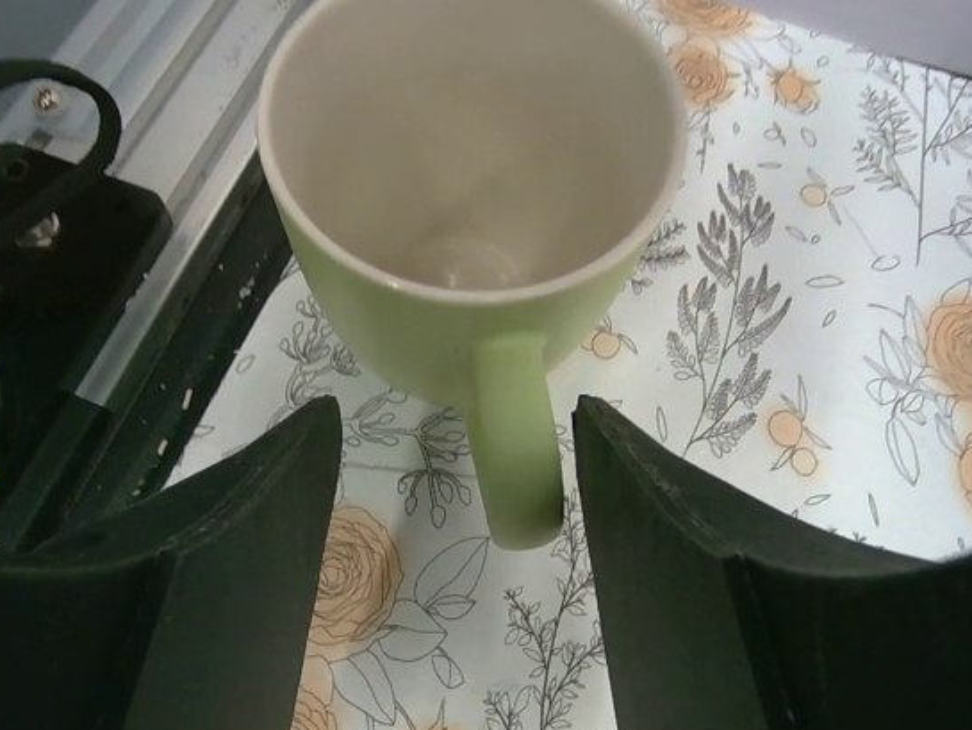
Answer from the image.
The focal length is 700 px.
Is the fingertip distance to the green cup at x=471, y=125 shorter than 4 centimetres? No
